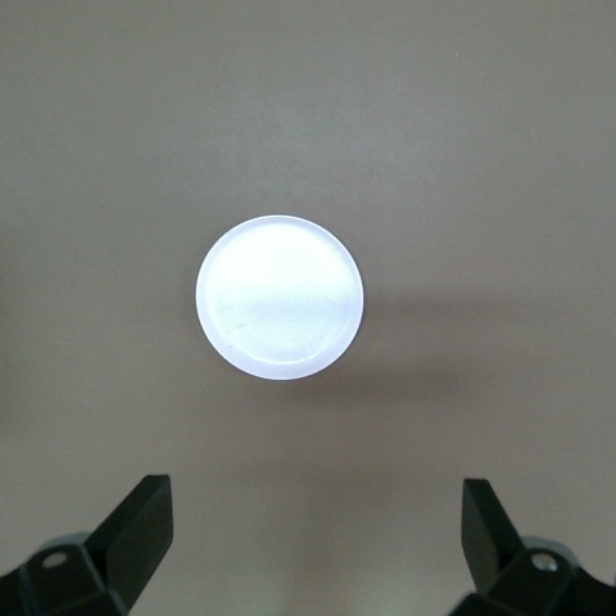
1. By how much should the gripper move forward to bring its tips level with the white plate seen at <279, 295>? (in centimetres) Reply in plain English.
40.7 cm along the approach axis.
2. can u tell if the white plate seen at <279, 295> is left or right of gripper
Reply in plain English.
Pretty sure it's left.
3. Is the white plate seen at <279, 295> higher or lower than the gripper's aim point in the wrist camera, and by what distance? (in centimetres) Reply in plain English.
The white plate seen at <279, 295> is 2.9 cm up.
